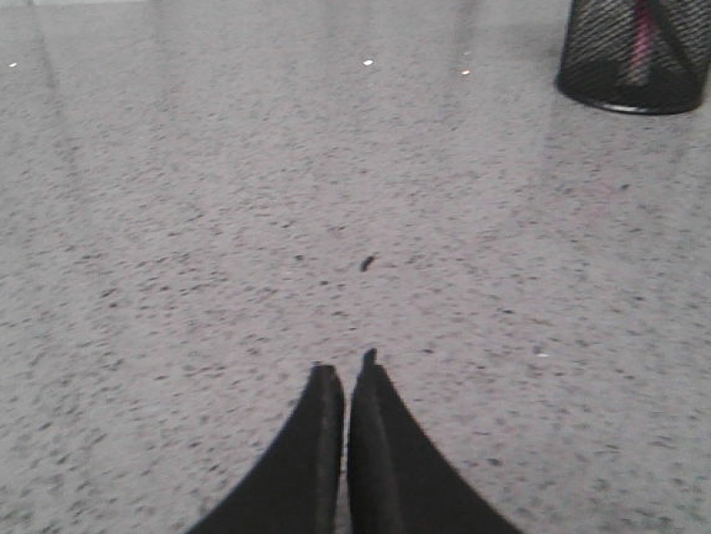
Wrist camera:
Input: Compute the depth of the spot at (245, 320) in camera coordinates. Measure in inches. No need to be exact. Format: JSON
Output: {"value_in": 8}
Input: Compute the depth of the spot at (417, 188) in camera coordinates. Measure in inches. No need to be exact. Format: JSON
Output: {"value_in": 11}
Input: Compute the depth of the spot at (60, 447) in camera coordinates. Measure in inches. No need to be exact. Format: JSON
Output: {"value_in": 6}
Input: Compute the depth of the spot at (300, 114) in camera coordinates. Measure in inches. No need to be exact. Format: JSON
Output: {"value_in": 13}
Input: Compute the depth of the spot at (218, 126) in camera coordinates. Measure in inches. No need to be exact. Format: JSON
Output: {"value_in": 13}
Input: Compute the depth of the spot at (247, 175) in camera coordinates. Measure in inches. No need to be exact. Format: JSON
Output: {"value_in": 11}
